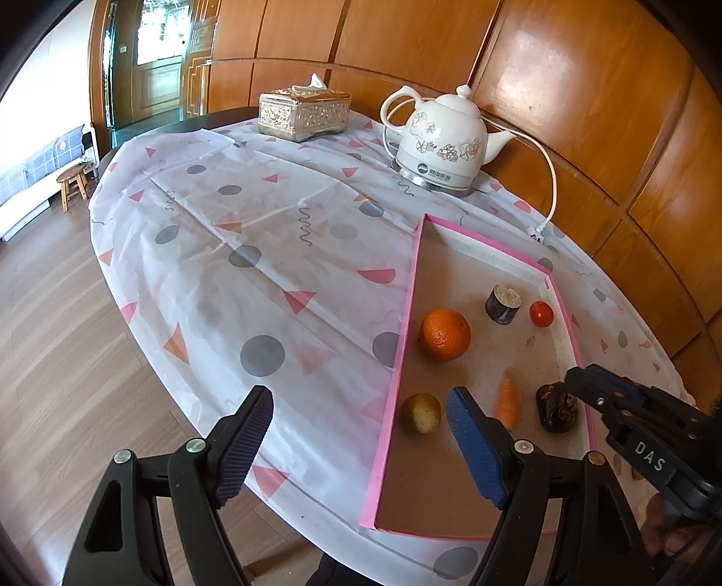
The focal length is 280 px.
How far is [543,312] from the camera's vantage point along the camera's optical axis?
25.2 cm

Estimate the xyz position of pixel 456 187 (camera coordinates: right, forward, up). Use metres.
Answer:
(0.167, 0.419, 0.217)

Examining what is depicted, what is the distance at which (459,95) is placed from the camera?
0.333 m

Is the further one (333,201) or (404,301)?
(333,201)

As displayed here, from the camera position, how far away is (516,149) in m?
0.412

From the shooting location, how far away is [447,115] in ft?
1.106

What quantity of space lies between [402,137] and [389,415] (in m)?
0.448

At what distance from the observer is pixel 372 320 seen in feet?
0.721

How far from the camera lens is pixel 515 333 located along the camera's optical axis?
0.811ft

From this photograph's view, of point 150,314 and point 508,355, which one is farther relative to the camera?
point 508,355

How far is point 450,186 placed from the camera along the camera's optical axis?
1.362 ft

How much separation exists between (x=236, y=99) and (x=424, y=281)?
1098 mm

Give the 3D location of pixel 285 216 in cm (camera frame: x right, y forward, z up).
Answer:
(-8.1, 28.5, 10.8)

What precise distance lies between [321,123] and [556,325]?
1.766ft

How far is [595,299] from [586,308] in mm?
30

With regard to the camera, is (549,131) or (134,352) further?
(134,352)

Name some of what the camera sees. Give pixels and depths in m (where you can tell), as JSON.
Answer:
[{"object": "dark cut stub", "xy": [502, 303], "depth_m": 0.235}, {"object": "tissue box", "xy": [305, 113], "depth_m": 0.413}, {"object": "small tomato", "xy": [540, 313], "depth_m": 0.253}, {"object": "pink-rimmed cardboard tray", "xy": [414, 289]}, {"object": "white kettle", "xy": [445, 140], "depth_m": 0.354}, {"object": "small yellow-brown fruit", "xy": [421, 413], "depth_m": 0.152}]

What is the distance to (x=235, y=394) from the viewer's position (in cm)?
16.9
